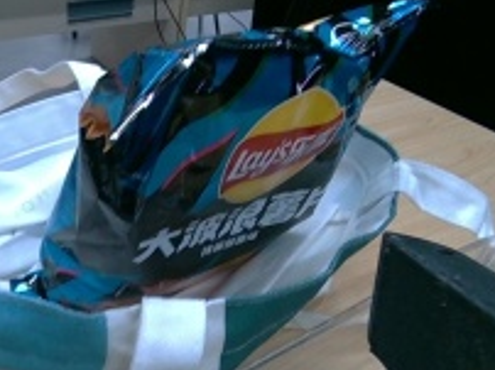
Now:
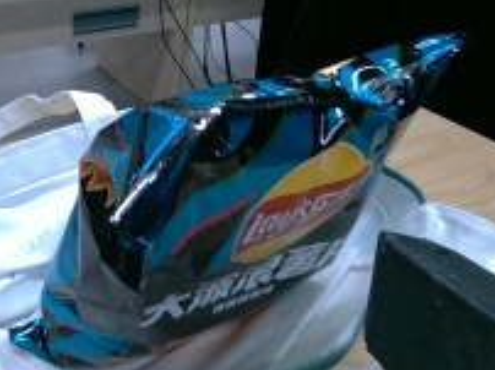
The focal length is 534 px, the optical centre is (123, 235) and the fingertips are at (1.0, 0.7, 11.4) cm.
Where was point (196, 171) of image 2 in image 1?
[185, 105]
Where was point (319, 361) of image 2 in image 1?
[297, 287]
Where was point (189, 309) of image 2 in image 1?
[180, 248]
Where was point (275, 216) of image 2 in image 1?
[258, 154]
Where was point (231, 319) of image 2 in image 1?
[219, 267]
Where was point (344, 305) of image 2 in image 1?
[322, 253]
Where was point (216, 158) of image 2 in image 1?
[204, 93]
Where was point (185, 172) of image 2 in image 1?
[175, 106]
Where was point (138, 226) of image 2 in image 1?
[133, 163]
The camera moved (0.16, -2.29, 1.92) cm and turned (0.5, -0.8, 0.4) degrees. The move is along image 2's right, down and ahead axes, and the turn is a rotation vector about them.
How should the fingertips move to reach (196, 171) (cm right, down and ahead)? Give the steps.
In image 1: (185, 105)
Lens distortion: small
Without the rotation = (185, 105) rotated by (-0.5, 0.8, -0.4) degrees = (192, 109)
Disparity in y = 109 - 171 = -62 px
Pixels from centre = 109 - 235 = -126 px
Depth = (focal length · move down - pixels from centre · move ahead) / disparity = (534 · (-2.29) - (-126) · 1.92) / (-62) = (-1222.86 - (-241.92)) / (-62) = -980.94 / (-62) = 15.8 cm
Right of the camera = (x - centre x) · depth / focal length = (196 - 123) · 15.8 / 534 = 2.2 cm
Down from the camera = (y - centre y) · depth / focal length = (171 - 235) · 15.8 / 534 = -1.9 cm
From the fingertips = (right, down, depth) - fingertips = (2.2, -1.9, 15.8) - (1.0, 0.7, 11.4) = (1.2, -2.6, 4.4) cm
If I closed now, would that point be between the fingertips? no
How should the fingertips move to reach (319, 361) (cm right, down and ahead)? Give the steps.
In image 1: (297, 287)
Lens distortion: small
Without the rotation = (297, 287) rotated by (-0.5, 0.8, -0.4) degrees = (306, 291)
Disparity in y = 291 - 361 = -70 px
Pixels from centre = 291 - 235 = 56 px
Depth = (focal length · move down - pixels from centre · move ahead) / disparity = (534 · (-2.29) - 56 · 1.92) / (-70) = (-1222.86 - 107.52) / (-70) = -1330.38 / (-70) = 19.0 cm
Right of the camera = (x - centre x) · depth / focal length = (319 - 123) · 19.0 / 534 = 7.0 cm
Down from the camera = (y - centre y) · depth / focal length = (361 - 235) · 19.0 / 534 = 4.5 cm
From the fingertips = (right, down, depth) - fingertips = (7.0, 4.5, 19.0) - (1.0, 0.7, 11.4) = (6.0, 3.8, 7.6) cm
If I closed now, would that point be between the fingertips? no
